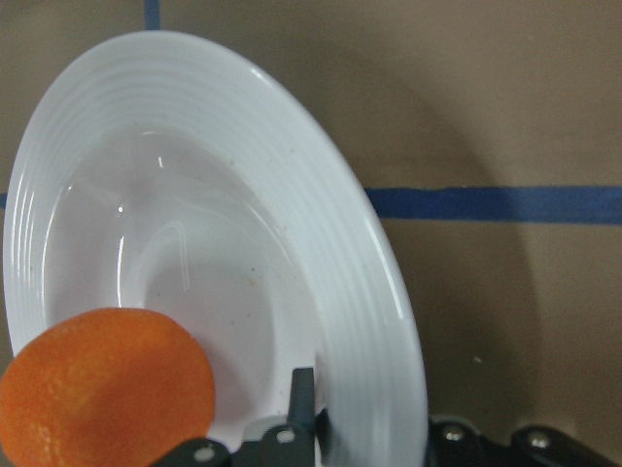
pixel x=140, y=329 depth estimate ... 0.162 m
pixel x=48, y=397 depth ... 0.141 m
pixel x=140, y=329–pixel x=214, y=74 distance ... 0.092 m
